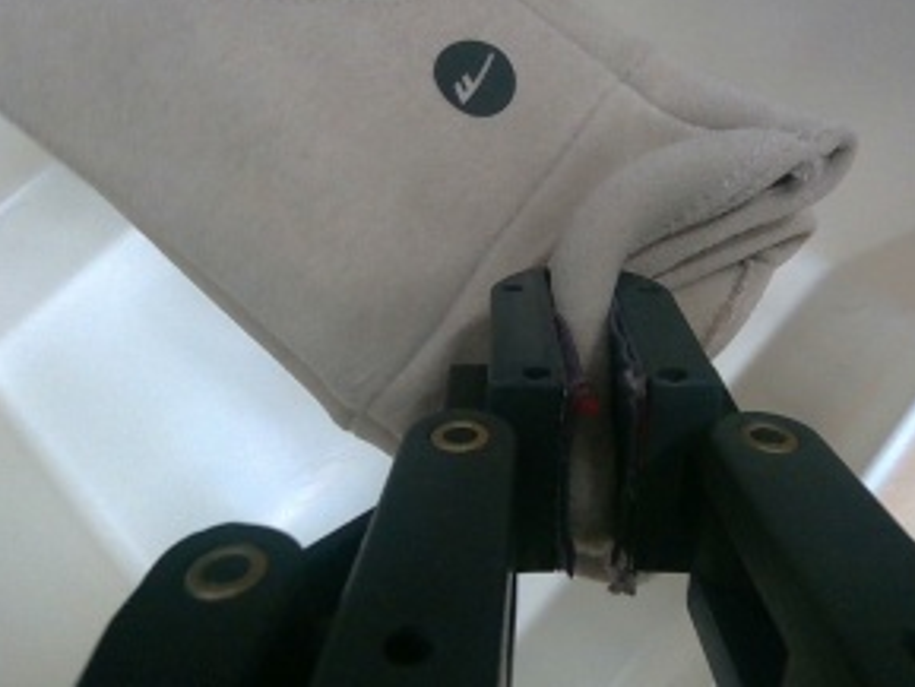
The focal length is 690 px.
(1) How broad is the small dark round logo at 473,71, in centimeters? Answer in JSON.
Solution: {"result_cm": 1.6}
